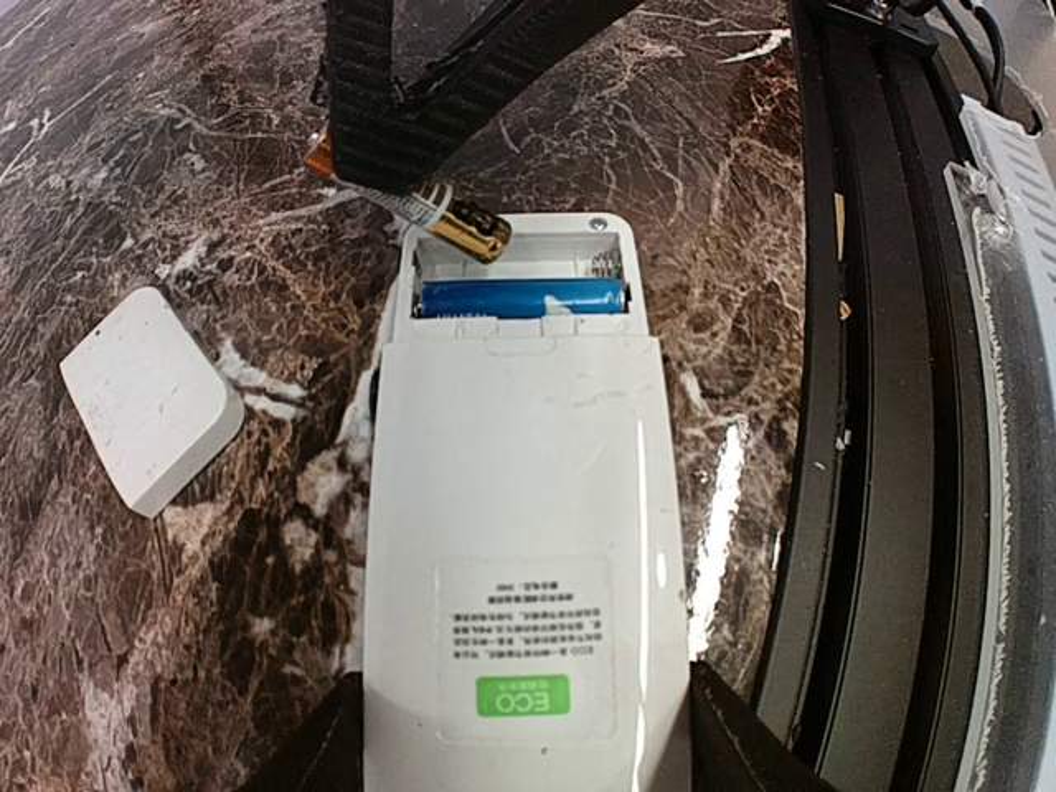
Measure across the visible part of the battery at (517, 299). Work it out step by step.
Actual size ≈ 4.3 cm
Edge pixels: (419, 299), (624, 299)
Size in pixels = 624 - 419 = 205 px
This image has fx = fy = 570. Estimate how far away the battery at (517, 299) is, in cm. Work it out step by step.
Depth = focal length · actual size / size in pixels = 570 · 4.3 / 205 = 12.0 cm
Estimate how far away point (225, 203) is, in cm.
15.2
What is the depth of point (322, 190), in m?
0.151
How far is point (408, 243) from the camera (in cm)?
12.2
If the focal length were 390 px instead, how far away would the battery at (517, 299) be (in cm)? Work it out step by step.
Depth = focal length · actual size / size in pixels = 390 · 4.3 / 205 = 8.2 cm
